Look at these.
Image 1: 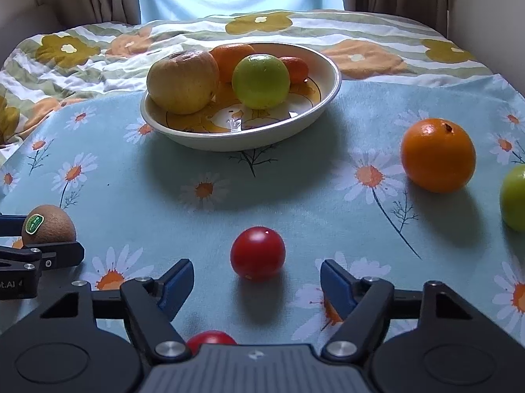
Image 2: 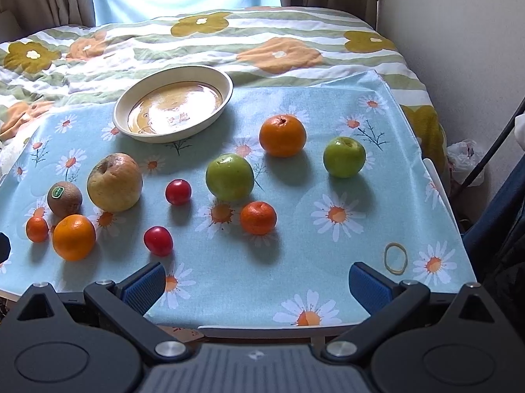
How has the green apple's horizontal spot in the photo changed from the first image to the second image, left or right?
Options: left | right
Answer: right
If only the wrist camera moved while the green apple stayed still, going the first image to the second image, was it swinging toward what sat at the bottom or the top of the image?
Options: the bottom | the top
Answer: the top
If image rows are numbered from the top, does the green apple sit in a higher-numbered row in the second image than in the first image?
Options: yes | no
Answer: yes
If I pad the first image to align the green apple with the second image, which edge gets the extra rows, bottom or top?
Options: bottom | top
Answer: top
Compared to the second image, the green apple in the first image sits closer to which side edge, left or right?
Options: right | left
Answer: left
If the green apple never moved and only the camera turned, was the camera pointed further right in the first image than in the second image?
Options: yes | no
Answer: yes
